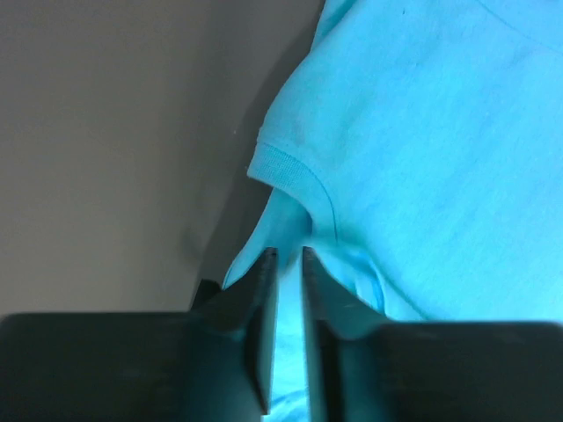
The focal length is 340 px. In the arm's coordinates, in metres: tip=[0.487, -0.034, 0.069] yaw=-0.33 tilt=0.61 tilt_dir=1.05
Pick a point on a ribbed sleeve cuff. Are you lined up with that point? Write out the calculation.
Ribbed sleeve cuff: at (281, 167)
Going straight down, the gripper lands at: (283, 239)
Offset right in the image ≈ -0.001 m
Offset up in the image ≈ 0.036 m
Image right, in the arm's axes = (cos(yaw), sin(yaw)) = (cos(-0.33), sin(-0.33)) = (0.946, -0.324)
Image up, in the arm's axes = (-sin(yaw), cos(yaw)) = (0.324, 0.946)
Move = offset right * image right + offset up * image up = -0.001 * (0.946, -0.324) + 0.036 * (0.324, 0.946) = (0.011, 0.034) m
New position = tip + move = (0.487, -0.034) + (0.011, 0.034) = (0.498, 0.000) m
Distance to move = sqrt(0.011^2 + 0.034^2) = 0.036 m
Lined up (within 0.02 m)? 0.036 >= 0.02, so no
